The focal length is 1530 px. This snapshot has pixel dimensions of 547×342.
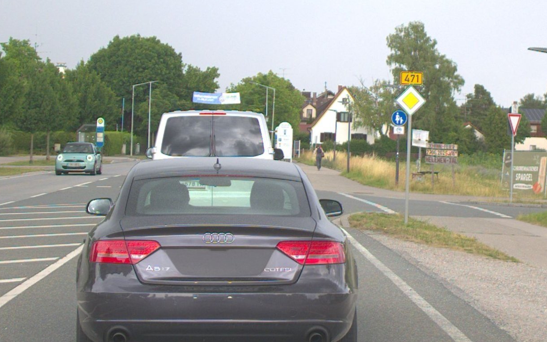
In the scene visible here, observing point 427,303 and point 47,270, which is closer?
point 427,303

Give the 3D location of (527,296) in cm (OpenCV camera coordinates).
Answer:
(265, 130, 1604)

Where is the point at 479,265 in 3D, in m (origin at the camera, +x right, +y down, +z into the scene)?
(2.73, 1.25, 20.33)

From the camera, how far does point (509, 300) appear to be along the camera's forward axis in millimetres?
15555

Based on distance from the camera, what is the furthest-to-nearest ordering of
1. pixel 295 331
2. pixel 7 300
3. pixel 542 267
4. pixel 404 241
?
pixel 404 241, pixel 542 267, pixel 7 300, pixel 295 331

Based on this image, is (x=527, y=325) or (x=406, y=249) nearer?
(x=527, y=325)

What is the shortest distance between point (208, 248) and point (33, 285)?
721 cm

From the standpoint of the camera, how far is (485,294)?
16078mm

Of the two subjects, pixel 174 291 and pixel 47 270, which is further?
pixel 47 270

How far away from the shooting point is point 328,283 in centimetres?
906

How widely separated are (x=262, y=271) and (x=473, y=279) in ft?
30.2

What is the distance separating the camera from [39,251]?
68.0 feet

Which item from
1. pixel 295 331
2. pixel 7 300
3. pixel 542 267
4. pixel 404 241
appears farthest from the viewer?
pixel 404 241

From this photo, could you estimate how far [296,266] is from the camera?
8.99m

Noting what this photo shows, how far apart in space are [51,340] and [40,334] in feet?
1.34

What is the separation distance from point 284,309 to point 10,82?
228ft

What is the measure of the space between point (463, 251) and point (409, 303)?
8604 millimetres

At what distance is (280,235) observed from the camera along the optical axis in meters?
8.98

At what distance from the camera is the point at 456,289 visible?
15.8 meters

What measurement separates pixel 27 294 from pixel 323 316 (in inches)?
257

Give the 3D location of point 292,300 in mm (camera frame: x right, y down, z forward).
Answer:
(108, 746, 8916)

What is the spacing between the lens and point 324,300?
8974 millimetres

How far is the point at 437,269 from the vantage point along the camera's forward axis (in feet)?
62.7
